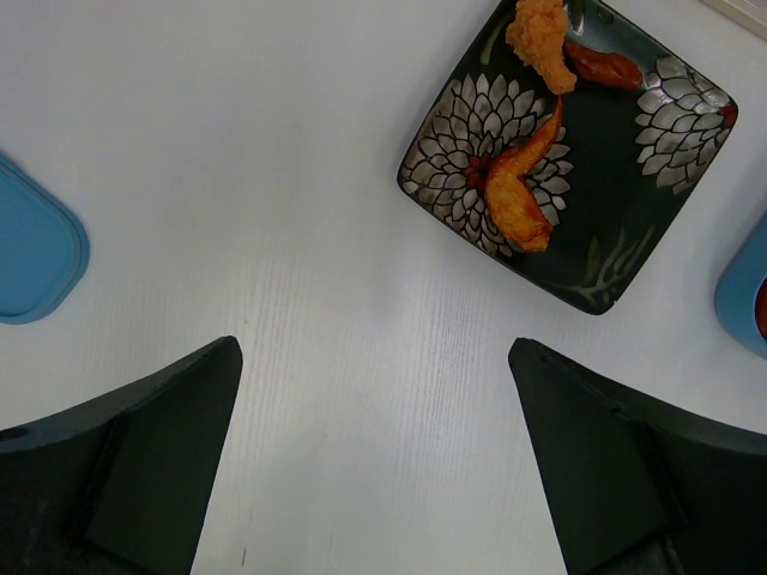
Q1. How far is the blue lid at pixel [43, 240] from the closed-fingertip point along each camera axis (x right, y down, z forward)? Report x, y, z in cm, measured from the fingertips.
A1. (-25.4, -5.8, 19.6)

